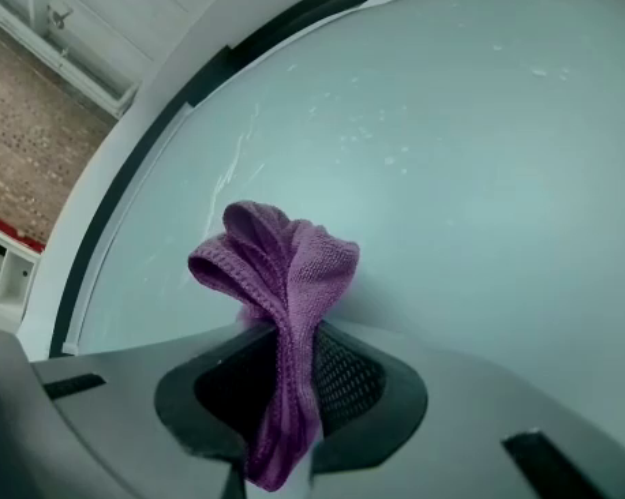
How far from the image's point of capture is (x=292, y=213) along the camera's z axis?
0.163 m

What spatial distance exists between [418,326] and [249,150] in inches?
10.41

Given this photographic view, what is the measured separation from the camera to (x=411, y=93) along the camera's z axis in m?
0.143

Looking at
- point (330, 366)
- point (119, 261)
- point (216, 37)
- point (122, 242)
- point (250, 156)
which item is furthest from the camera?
point (216, 37)

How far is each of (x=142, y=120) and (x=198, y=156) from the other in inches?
67.68

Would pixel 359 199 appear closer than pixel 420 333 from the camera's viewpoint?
No

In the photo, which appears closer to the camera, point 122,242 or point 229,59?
point 122,242

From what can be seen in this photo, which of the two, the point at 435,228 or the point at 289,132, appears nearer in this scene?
the point at 435,228

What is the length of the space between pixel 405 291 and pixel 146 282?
35.5 cm

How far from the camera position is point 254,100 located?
33.0 cm

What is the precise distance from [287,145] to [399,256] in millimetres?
168

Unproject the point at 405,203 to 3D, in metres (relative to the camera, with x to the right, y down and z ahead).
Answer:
(0.057, -0.027, 0.118)

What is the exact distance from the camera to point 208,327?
0.166 meters

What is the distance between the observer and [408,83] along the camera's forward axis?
0.485 feet

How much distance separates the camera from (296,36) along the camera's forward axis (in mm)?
404

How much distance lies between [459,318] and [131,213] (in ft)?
2.931

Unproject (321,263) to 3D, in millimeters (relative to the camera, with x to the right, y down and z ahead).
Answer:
(4, 7, 98)

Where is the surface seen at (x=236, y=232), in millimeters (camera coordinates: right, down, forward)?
(-40, -8, 104)

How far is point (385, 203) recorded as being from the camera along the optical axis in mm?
125

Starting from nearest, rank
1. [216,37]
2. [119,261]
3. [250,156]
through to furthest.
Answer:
[250,156], [119,261], [216,37]

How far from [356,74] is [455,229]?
0.724ft

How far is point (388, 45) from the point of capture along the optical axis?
0.186 m

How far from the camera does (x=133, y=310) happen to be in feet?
0.892
